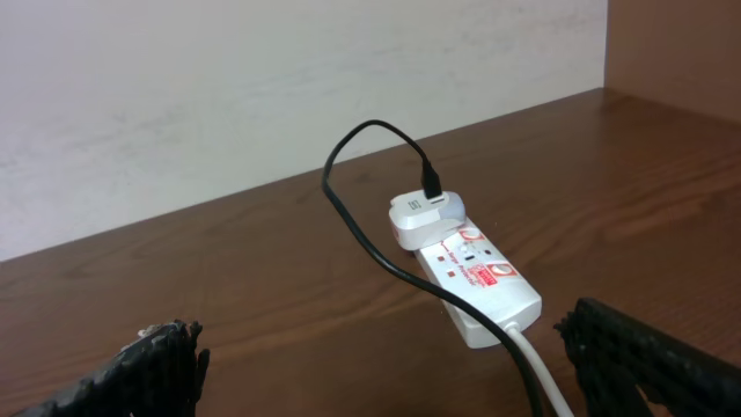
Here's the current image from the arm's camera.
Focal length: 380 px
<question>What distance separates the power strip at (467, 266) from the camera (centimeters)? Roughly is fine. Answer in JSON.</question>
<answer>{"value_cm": 31}</answer>
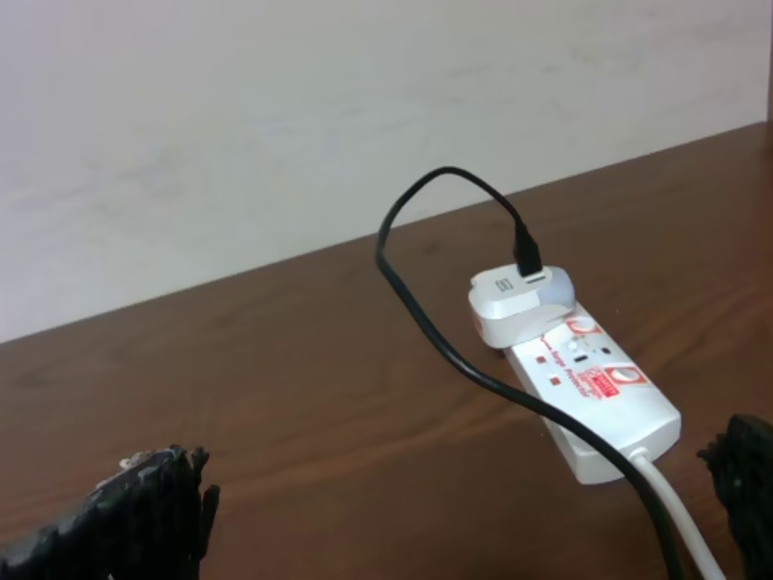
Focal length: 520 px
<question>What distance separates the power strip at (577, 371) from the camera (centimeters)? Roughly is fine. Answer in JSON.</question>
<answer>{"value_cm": 31}</answer>
